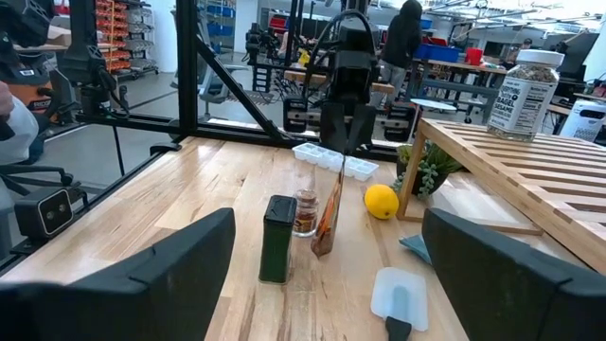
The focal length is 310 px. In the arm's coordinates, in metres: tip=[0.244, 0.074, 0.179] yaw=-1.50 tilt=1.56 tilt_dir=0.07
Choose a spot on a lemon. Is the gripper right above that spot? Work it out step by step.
Lemon: pixel (381, 201)
Going straight down, the gripper lands: below the picture
Error right in the picture ≈ 0.130 m
Error up in the picture ≈ 0.336 m
Picture right, in the arm's axes = (cos(yaw), sin(yaw)) = (cos(-1.50), sin(-1.50)) = (0.071, -0.997)
Picture up, in the arm's axes = (-sin(yaw), cos(yaw)) = (0.997, 0.071)
Move = error right · picture right + error up · picture up = 0.130 · (0.071, -0.997) + 0.336 · (0.997, 0.071) = (0.344, -0.106) m
Target = tip + move = (0.244, 0.074) + (0.344, -0.106) = (0.588, -0.032) m
Length of the move = √(0.344² + (-0.106)²) = 0.360 m
Lined up (within 0.02 m)? 0.360 ≥ 0.02, so no
